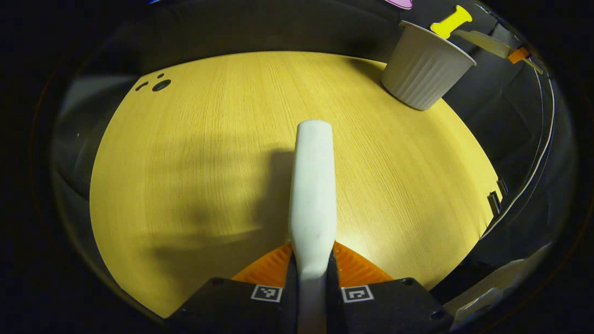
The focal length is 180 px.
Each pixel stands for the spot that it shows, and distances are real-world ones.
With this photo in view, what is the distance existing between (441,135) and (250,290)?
0.480 metres

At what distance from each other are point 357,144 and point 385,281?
224 mm

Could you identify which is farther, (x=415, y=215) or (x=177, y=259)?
(x=415, y=215)

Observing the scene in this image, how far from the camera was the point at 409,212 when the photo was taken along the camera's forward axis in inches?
8.14

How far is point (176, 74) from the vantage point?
0.309 meters

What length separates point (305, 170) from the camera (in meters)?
0.129

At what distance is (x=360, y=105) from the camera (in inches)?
12.11

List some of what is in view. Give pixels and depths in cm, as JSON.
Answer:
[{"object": "wooden desk", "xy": [190, 144], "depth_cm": 22.1}, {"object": "ribbed white garbage bin", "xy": [425, 67], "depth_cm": 23.3}, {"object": "small broom", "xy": [312, 193], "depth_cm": 11.9}]

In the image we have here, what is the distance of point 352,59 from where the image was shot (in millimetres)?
435

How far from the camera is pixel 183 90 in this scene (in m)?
0.278

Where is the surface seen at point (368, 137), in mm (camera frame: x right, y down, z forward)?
(117, -56, 266)

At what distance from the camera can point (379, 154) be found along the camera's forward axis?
9.90 inches

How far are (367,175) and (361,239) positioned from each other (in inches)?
3.92

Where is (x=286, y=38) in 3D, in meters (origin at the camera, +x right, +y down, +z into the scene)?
(-0.037, -0.394, 0.348)

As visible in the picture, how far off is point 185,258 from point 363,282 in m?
0.190

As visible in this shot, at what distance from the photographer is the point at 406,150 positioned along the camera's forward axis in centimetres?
26.6

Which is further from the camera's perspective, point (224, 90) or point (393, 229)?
point (224, 90)
